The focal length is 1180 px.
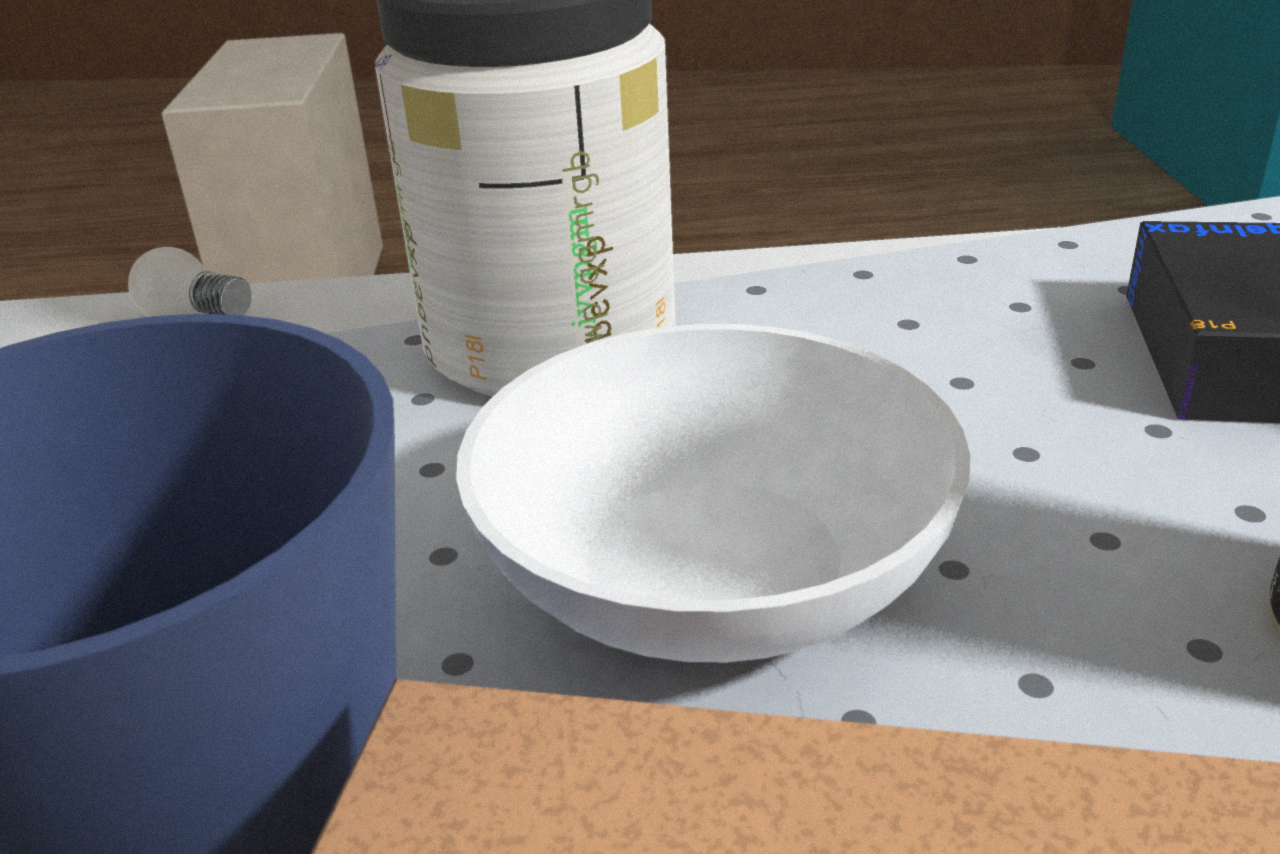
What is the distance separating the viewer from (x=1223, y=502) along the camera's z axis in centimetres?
28.8

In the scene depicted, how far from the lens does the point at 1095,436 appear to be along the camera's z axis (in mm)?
314

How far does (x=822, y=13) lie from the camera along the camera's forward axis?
2.910m

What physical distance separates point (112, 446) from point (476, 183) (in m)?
0.125

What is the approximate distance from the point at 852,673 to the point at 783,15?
114.16 inches

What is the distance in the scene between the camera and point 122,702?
0.461 feet

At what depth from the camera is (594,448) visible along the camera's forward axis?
0.296 m

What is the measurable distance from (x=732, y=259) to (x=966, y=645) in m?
0.203

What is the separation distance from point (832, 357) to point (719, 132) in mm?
2414

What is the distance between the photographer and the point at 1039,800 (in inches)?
5.64

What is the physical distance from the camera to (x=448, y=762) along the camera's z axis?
153 mm

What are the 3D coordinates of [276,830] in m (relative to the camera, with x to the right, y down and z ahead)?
(-0.052, 0.058, 0.171)

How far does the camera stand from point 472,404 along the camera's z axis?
0.344 meters

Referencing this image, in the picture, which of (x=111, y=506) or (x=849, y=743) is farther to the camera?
(x=111, y=506)

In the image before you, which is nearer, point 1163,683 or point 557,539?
point 1163,683

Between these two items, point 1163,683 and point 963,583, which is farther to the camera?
point 963,583

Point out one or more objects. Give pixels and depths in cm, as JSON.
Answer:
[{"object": "bowl", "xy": [713, 488], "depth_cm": 29.6}]

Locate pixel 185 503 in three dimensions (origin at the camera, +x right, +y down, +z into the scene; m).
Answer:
(-0.083, 0.014, 0.217)
